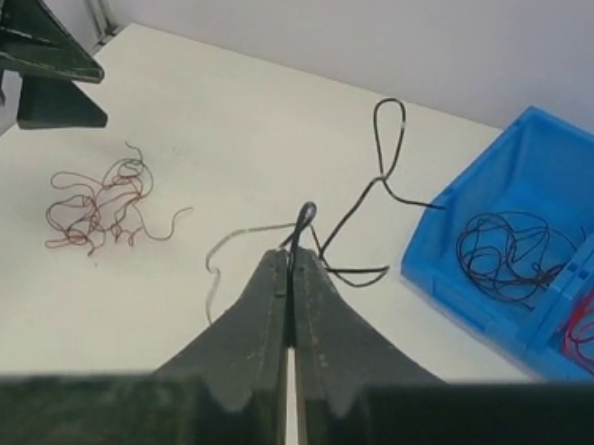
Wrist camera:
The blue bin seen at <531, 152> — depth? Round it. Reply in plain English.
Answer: Along the camera's viewing axis, the blue bin seen at <531, 152> is 29 inches out.
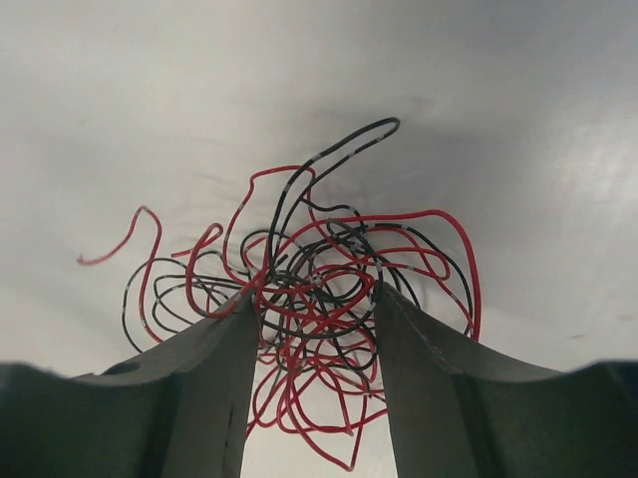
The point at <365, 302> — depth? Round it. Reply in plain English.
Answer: Along the camera's viewing axis, the point at <365, 302> is 7 inches out.
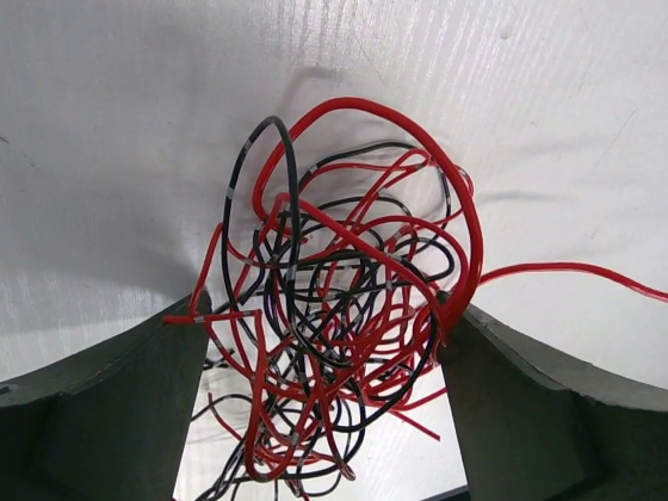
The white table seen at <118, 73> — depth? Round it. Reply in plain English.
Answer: Along the camera's viewing axis, the white table seen at <118, 73> is 4 inches out.
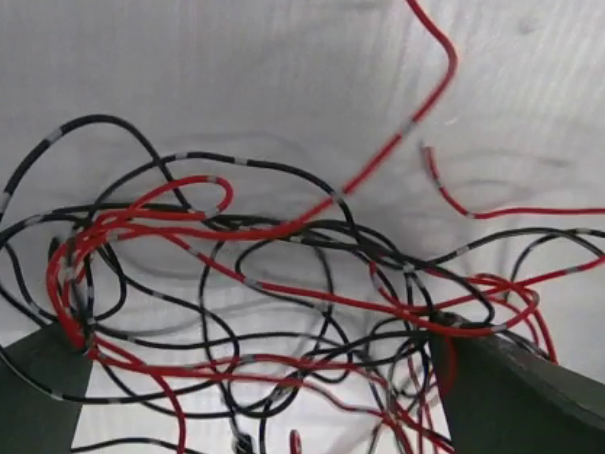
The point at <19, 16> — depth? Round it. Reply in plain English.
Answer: Along the camera's viewing axis, the point at <19, 16> is 4 inches out.
